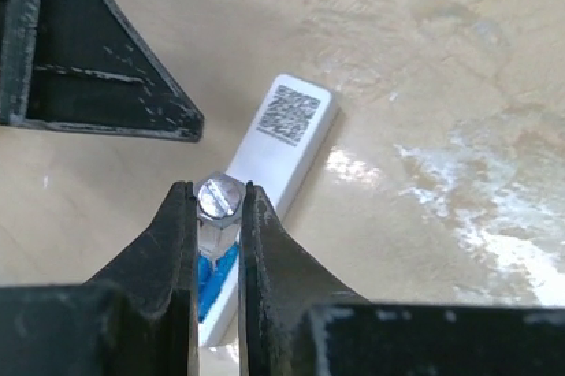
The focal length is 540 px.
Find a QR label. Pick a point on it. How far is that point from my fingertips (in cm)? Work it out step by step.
Where the fingertips would meet: pixel (220, 197), depth ≈ 14.9 cm
QR label: pixel (292, 110), depth ≈ 28.6 cm
Ahead = object depth - fingertip depth = 28.6 - 14.9 = 13.7 cm
Right of the fingertips ≈ 3.7 cm
Down from the fingertips ≈ -3.0 cm
Distance = √(ahead² + right² + down²) = √(13.7² + 3.7² + (-3.0)²) = 14.5 cm
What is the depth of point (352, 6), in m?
0.315
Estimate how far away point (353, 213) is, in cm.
27.9
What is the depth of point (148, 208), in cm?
32.6
